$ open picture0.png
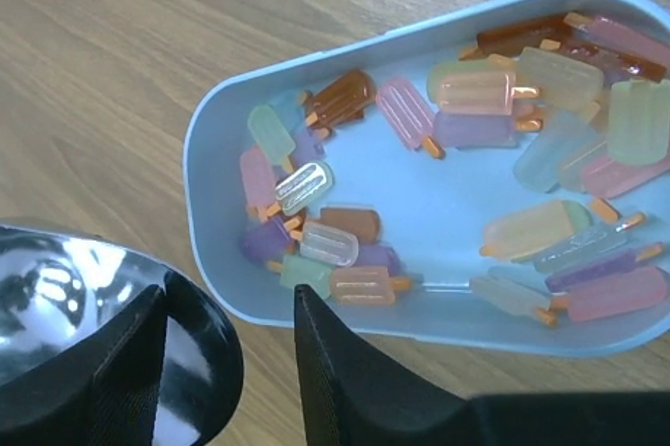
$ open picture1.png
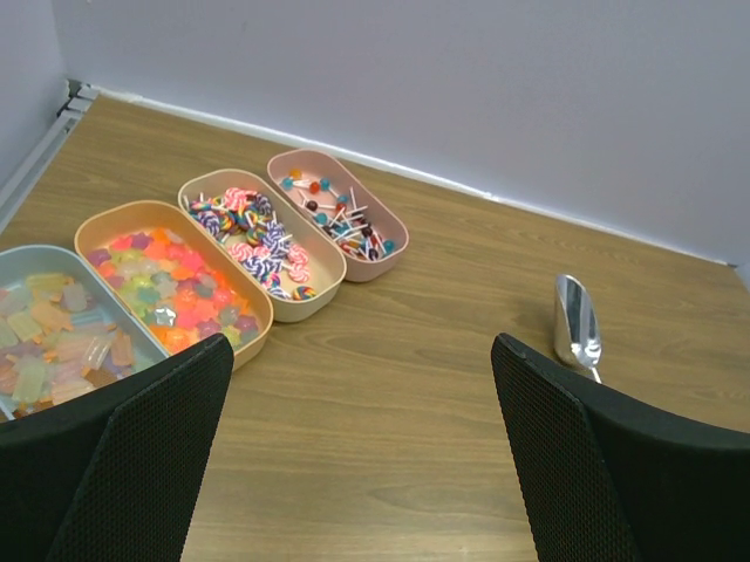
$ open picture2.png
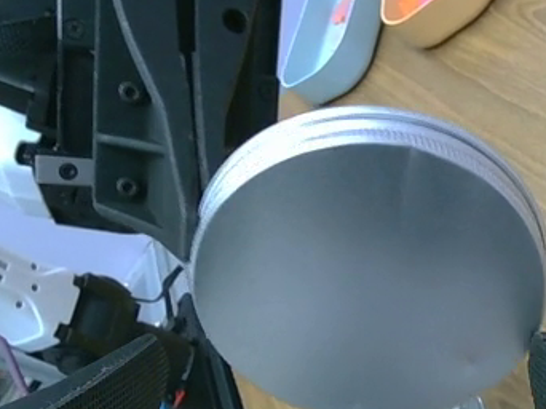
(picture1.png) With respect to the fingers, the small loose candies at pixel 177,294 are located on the left.
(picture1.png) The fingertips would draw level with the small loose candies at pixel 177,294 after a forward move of 0.189 m.
